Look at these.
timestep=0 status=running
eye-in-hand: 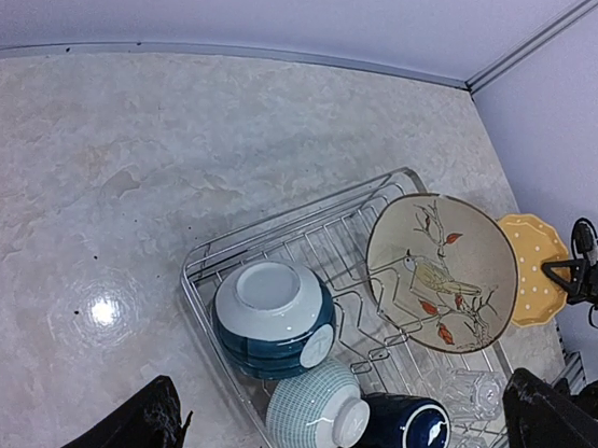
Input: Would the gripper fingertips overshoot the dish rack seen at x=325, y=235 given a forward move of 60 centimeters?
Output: yep
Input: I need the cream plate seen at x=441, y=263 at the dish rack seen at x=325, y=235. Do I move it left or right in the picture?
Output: left
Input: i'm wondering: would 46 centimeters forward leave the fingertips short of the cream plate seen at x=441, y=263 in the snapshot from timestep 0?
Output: nope
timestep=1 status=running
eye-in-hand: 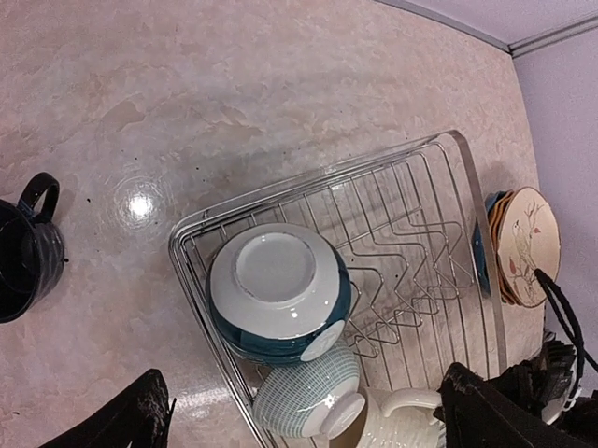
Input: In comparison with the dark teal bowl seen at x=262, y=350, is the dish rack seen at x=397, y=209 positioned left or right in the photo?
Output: right
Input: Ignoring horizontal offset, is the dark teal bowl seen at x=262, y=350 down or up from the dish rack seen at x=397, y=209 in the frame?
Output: down
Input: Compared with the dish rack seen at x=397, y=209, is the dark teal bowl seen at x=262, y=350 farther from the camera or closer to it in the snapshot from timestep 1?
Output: closer
